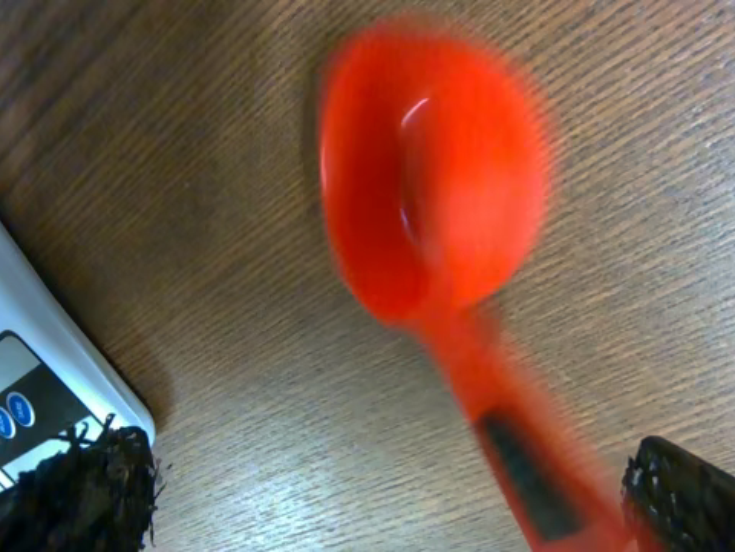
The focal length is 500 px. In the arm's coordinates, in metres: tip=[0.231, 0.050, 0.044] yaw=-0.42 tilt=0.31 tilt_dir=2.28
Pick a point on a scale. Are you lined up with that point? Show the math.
Scale: pixel (14, 381)
Where the gripper would land: (448, 342)
Gap right in the image ~ -0.152 m
Gap up in the image ~ -0.026 m
Image right, in the arm's axes = (cos(yaw), sin(yaw)) = (cos(-0.42), sin(-0.42)) = (0.913, -0.408)
Image up, in the arm's axes = (-sin(yaw), cos(yaw)) = (0.408, 0.913)
Move = gap right * image right + gap up * image up = -0.152 * (0.913, -0.408) + (-0.026) * (0.408, 0.913) = (-0.149, 0.038) m
Goal = tip + move = (0.231, 0.050) + (-0.149, 0.038) = (0.082, 0.088) m
Distance to move = sqrt((-0.149)**2 + 0.038**2) = 0.154 m
Lined up (within 0.02 m)? 0.154 >= 0.02, so no
